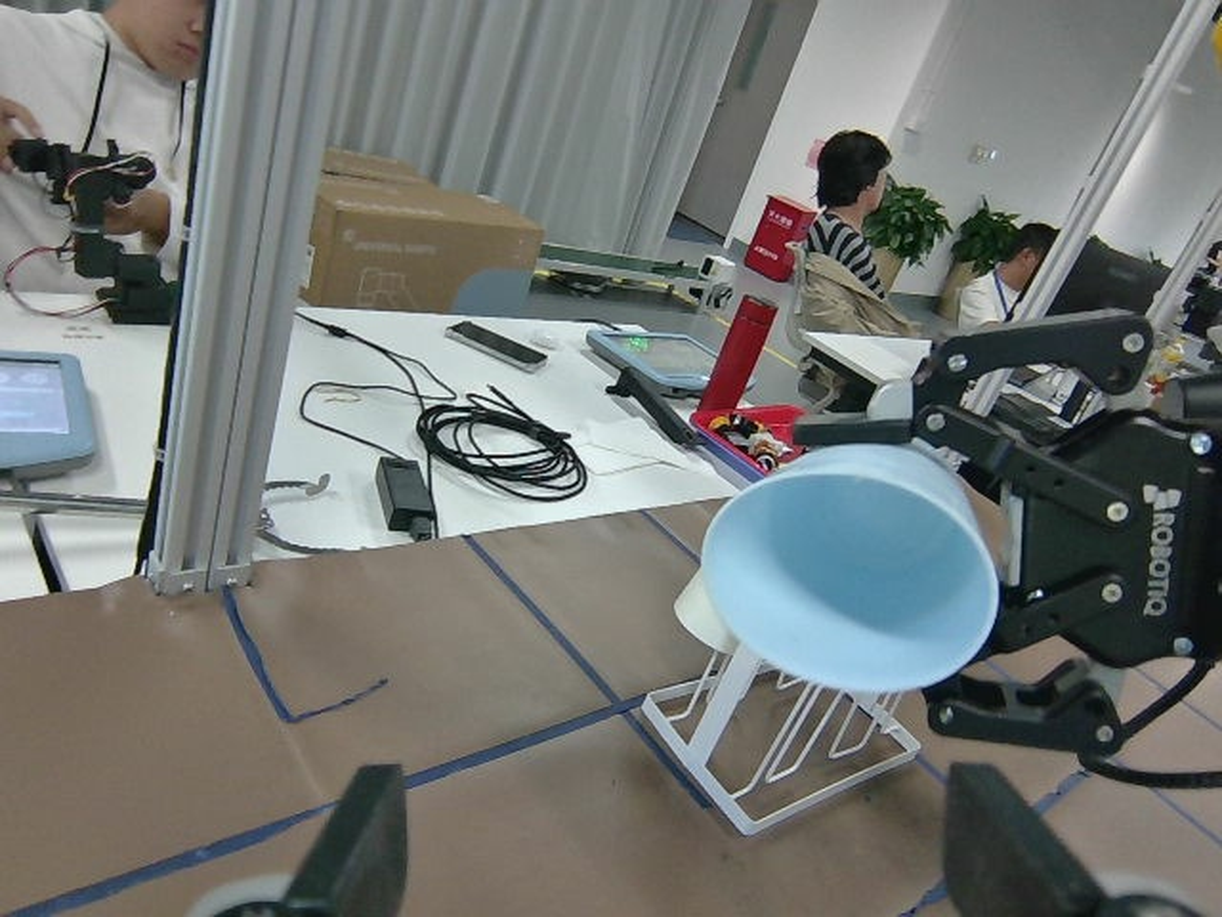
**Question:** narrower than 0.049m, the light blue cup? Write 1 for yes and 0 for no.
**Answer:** 0

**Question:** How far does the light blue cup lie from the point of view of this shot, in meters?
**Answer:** 0.329

